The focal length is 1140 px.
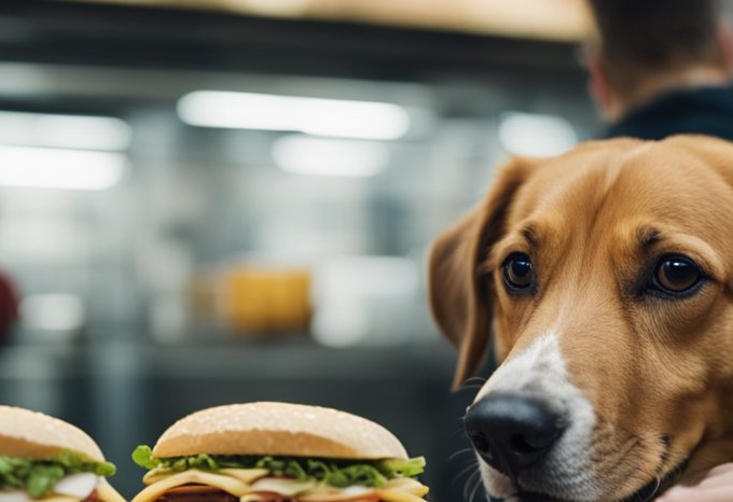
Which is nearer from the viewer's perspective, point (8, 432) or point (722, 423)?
point (8, 432)

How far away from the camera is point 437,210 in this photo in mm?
6074

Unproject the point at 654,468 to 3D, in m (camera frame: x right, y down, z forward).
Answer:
(0.39, 0.30, 1.59)

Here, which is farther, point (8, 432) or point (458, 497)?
point (458, 497)

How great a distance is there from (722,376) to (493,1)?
14.5 feet

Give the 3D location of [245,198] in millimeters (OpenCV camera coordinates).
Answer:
(-636, -274, 5931)

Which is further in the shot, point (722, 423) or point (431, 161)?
point (431, 161)

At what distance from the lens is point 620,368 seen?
158 cm

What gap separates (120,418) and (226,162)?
1.43 m

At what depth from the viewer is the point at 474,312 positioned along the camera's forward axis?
6.63ft

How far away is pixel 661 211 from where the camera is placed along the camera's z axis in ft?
5.56

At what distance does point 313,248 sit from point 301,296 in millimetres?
438

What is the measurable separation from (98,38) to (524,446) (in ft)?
13.6

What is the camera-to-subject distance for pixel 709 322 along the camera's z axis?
5.51 feet

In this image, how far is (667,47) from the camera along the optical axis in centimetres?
274

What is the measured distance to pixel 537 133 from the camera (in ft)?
20.7

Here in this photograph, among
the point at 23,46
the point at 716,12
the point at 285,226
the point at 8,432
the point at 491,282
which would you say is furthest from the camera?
the point at 285,226

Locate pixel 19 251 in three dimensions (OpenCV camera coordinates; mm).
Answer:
(-1762, 3, 5710)

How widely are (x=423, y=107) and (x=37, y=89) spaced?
76.7 inches

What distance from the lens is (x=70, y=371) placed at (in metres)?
5.15

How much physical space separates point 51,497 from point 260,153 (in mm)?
4727

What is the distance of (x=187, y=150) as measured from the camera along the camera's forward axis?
5666 mm

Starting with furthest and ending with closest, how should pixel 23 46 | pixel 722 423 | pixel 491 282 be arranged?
pixel 23 46 → pixel 491 282 → pixel 722 423
